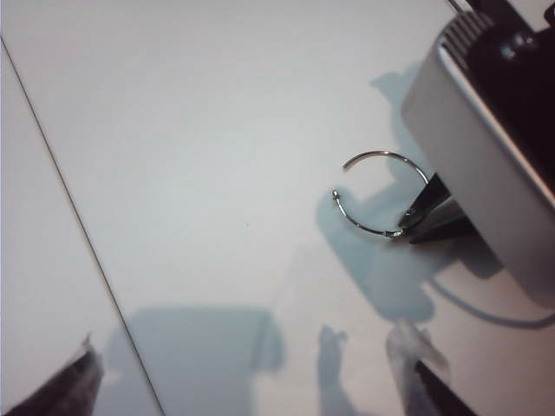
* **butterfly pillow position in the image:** No butterfly pillow in view
